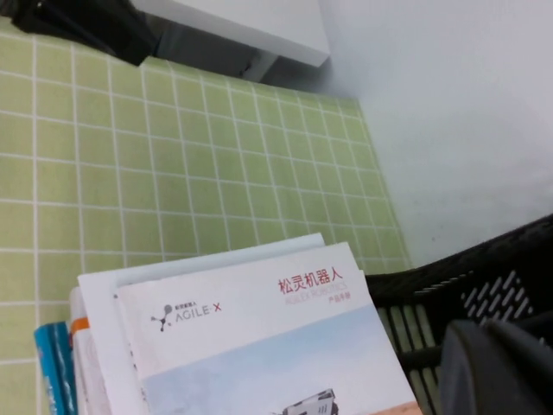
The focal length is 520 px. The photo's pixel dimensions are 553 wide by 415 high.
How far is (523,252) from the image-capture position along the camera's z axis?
1.874 feet

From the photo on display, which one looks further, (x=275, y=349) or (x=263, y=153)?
(x=263, y=153)

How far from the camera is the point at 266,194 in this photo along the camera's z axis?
646 mm

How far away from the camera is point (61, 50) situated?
0.580 m

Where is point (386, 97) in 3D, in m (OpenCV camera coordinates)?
(0.172, -0.171, 0.771)

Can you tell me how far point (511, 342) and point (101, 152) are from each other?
0.512m

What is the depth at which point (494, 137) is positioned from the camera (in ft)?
2.049

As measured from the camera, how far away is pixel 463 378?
0.095 metres

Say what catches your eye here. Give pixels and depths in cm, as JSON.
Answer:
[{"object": "book", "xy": [259, 337], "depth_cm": 36.6}]

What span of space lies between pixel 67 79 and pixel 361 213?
0.404 m

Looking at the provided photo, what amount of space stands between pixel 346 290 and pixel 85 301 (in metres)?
0.207

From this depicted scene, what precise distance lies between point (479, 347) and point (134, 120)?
54.4cm

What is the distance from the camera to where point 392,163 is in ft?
2.494

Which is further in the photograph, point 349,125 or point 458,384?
point 349,125

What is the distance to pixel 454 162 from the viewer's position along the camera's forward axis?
67.1 cm

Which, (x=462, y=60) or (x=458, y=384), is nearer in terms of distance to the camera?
(x=458, y=384)

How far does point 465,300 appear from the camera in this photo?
643 millimetres

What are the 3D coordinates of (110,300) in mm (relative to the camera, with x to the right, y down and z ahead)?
(-98, 54, 324)
